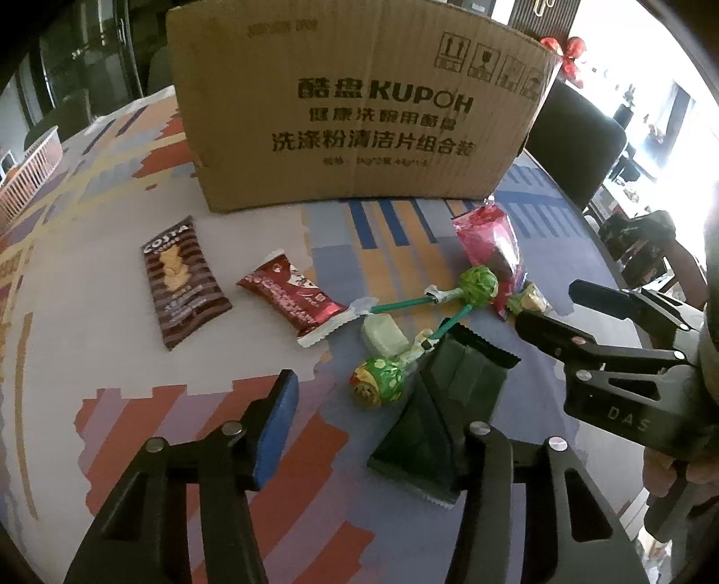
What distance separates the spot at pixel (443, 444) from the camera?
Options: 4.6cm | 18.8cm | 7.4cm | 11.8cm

7.4cm

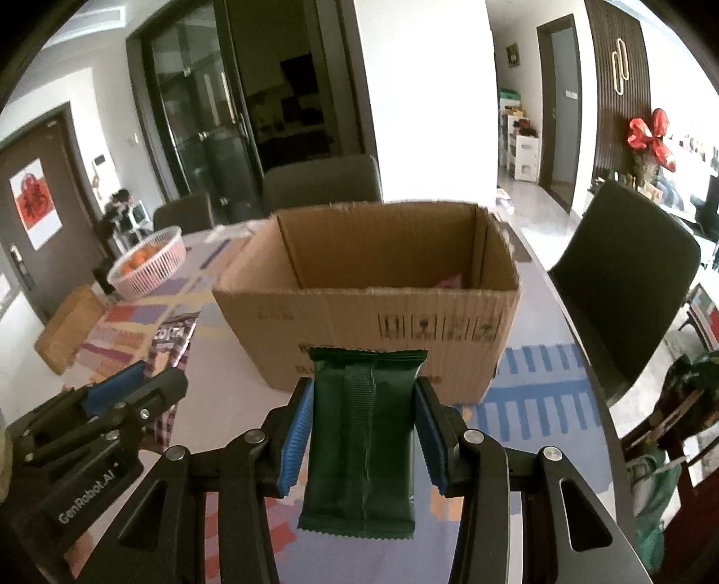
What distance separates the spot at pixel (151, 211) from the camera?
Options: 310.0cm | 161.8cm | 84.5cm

161.8cm

